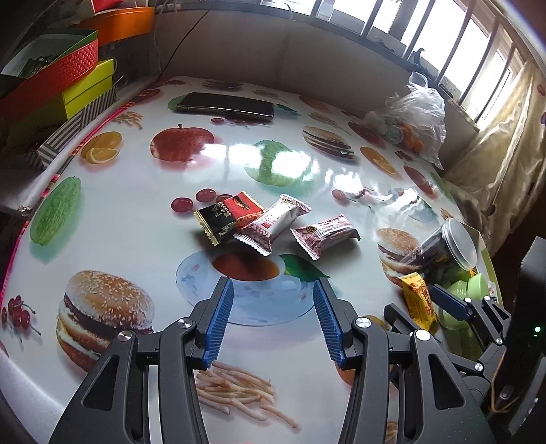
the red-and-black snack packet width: 3cm
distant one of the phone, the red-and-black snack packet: the phone
